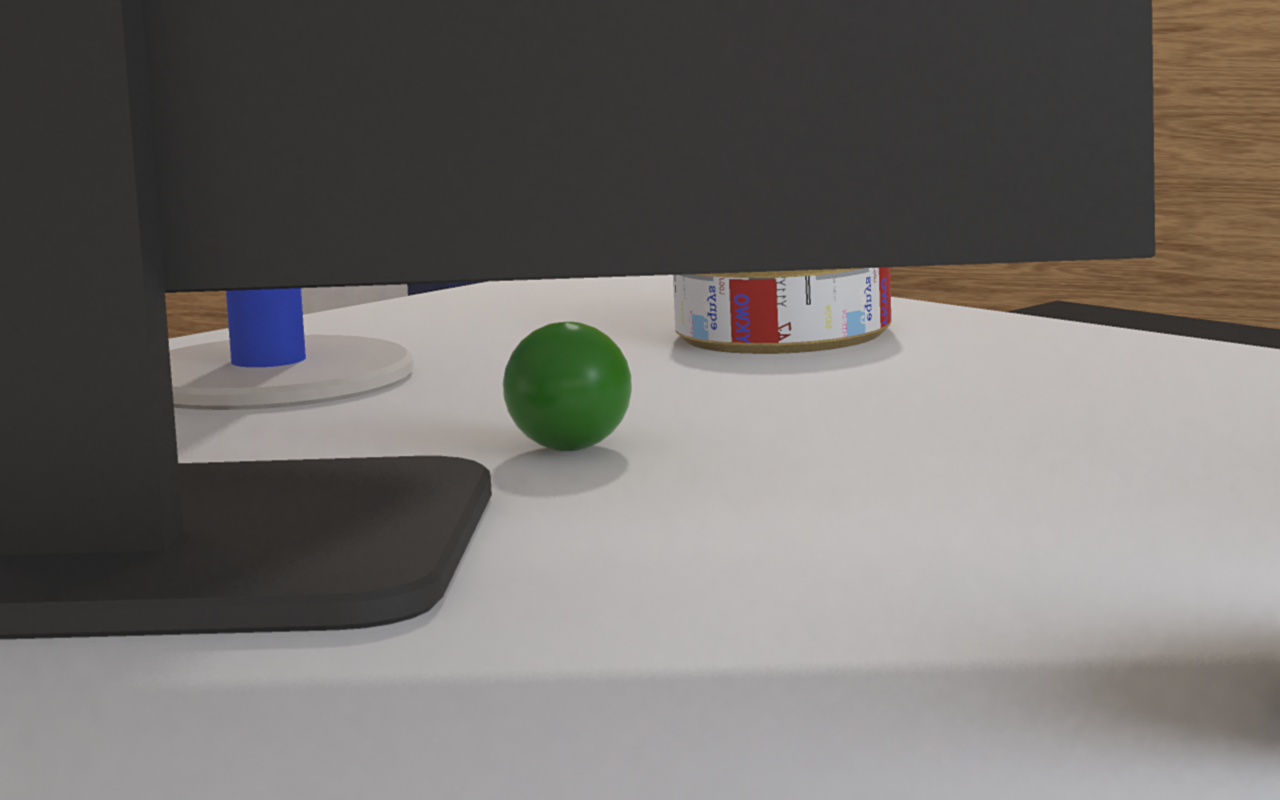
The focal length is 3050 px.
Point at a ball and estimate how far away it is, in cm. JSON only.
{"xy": [567, 386], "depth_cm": 98.9}
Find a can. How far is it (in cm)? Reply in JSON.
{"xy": [782, 309], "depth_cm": 115.6}
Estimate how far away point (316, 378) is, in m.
1.12
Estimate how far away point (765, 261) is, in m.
0.86
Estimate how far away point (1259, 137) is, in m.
3.70
